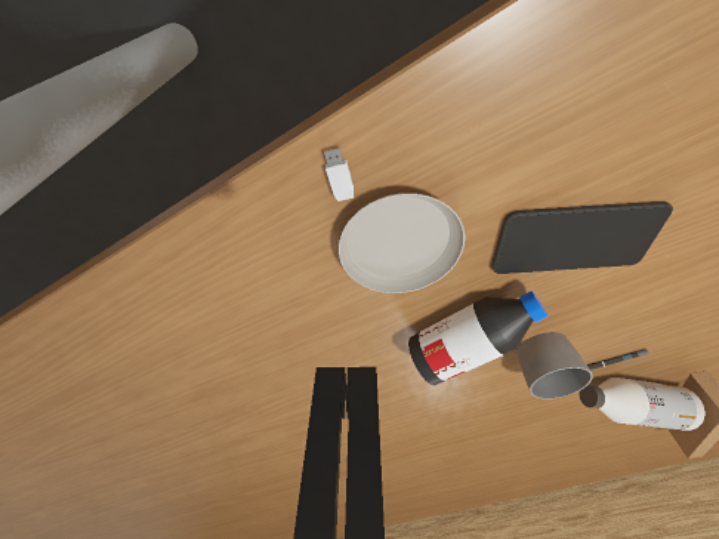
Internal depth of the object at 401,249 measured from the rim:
0.5 in
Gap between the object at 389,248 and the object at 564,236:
1.6 in
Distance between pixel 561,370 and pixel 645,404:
5.4 in
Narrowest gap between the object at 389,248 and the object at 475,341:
2.3 in
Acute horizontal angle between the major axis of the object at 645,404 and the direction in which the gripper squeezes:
18 degrees
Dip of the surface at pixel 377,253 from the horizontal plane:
0 degrees
